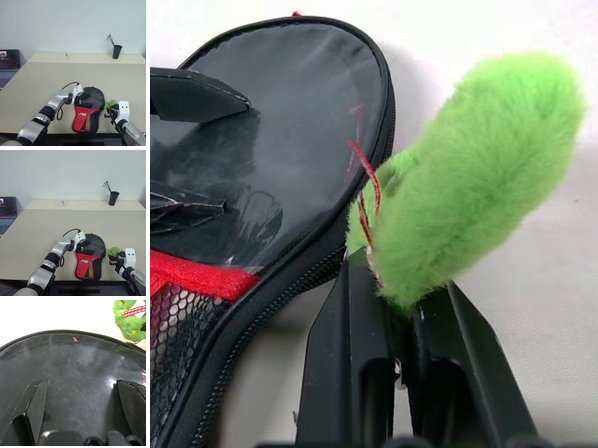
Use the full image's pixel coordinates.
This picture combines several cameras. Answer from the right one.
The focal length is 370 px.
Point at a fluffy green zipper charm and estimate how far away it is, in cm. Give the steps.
Position in the image: (475, 167)
Endpoints: (377, 274), (570, 67)
Size in pixels = sqrt((570 - 377)^2 + (274 - 67)^2) = 283 px
True size: about 4.7 cm
Distance from the camera = focal length * true size / size in pixels = 370 * 4.7 / 283 = 6.1 cm
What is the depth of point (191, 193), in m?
0.14
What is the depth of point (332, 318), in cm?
6.3
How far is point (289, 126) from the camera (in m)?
0.17
